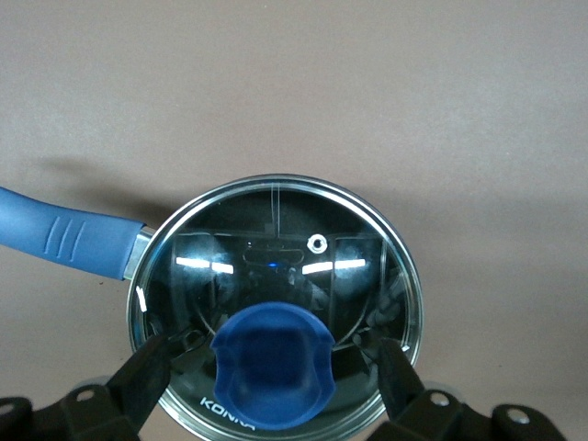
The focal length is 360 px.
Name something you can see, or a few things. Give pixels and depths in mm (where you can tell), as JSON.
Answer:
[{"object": "glass lid", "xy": [277, 312]}, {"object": "blue knob", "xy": [273, 363], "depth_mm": 165}]

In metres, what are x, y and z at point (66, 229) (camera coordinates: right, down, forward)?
(-0.125, 0.003, 0.191)

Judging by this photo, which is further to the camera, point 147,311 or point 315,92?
point 315,92

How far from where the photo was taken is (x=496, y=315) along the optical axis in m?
0.300

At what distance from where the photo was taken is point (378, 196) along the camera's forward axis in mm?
284

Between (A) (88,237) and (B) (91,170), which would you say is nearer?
(A) (88,237)

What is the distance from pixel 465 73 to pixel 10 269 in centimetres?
39.2

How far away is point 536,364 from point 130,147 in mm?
384

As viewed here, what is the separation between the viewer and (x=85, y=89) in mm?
266

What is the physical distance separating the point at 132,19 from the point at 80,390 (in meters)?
0.260

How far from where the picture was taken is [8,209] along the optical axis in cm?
18.3

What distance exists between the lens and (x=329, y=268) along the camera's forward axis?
21.3 centimetres

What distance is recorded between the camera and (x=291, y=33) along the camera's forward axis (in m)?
0.265

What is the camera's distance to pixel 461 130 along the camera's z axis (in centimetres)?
27.8

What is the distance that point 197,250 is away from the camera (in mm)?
213

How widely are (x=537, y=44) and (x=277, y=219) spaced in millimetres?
244

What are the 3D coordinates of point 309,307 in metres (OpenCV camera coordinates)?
(0.007, 0.050, 0.217)

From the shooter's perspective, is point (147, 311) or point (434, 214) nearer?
point (147, 311)
